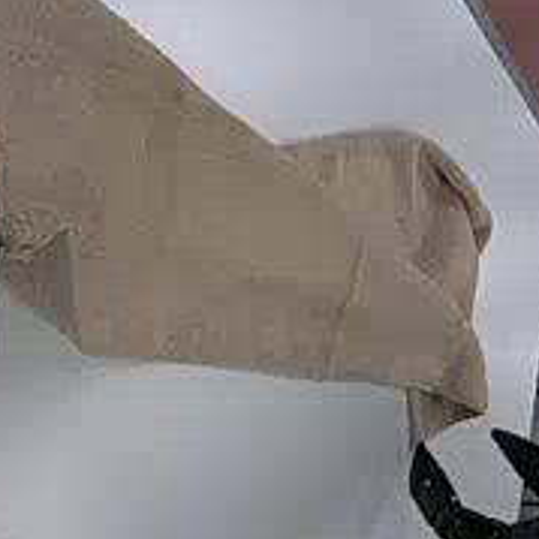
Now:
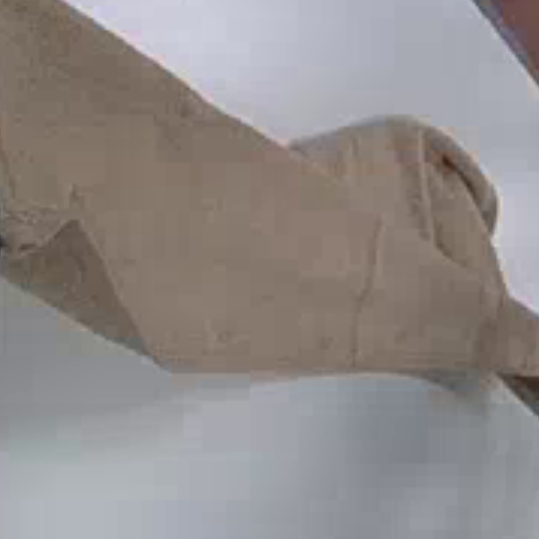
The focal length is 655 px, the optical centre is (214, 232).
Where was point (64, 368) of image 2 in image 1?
[25, 343]
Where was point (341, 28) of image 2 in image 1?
[348, 42]
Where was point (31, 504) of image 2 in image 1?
out of view
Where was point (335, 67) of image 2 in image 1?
[337, 80]
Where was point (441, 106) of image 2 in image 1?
[440, 133]
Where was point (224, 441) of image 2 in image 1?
[182, 439]
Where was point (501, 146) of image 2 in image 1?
[497, 181]
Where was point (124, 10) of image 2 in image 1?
out of view
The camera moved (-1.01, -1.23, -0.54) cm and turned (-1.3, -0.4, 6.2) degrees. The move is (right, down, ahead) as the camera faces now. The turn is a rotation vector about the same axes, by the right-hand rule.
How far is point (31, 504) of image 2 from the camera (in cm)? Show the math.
Match in image 1: out of view, so can't triangulate
Depth ≈ 32.5 cm
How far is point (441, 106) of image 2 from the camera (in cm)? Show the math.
Match in image 1: (440, 133)
Lens distortion: small
Without the rotation = (440, 133) rotated by (1.3, 0.4, -6.2) degrees = (433, 93)
Shift in y = 93 − 106 = -13 px
Pixels from centre = 93 − 232 = -139 px
Depth = (focal length × move down − pixels from centre × move ahead) ÷ shift = (655 × (-1.23) − (-139) × (-0.54)) ÷ (-13) = (-805.65 − 75.06) ÷ (-13) = -880.71 ÷ (-13) = 67.7 cm
